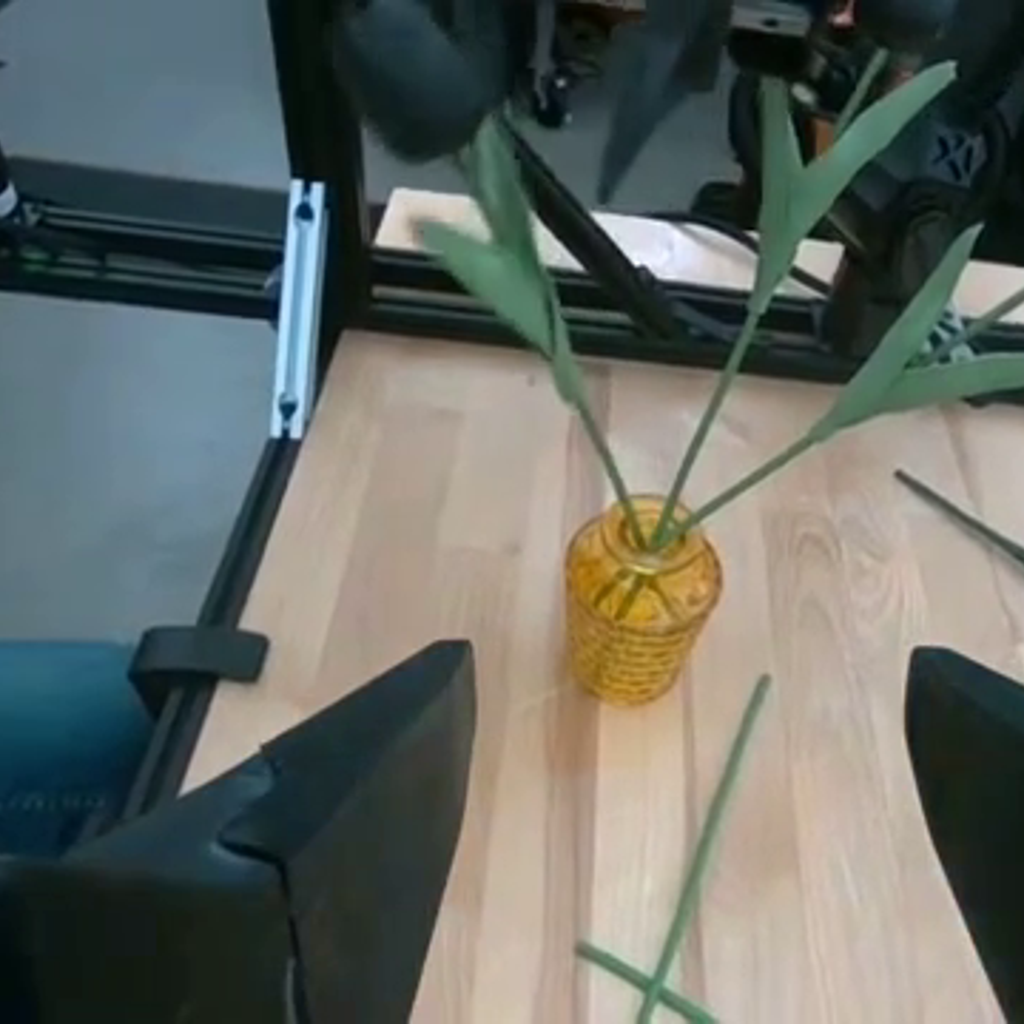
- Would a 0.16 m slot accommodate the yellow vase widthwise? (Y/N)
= Y.
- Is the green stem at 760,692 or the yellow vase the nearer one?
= yellow vase
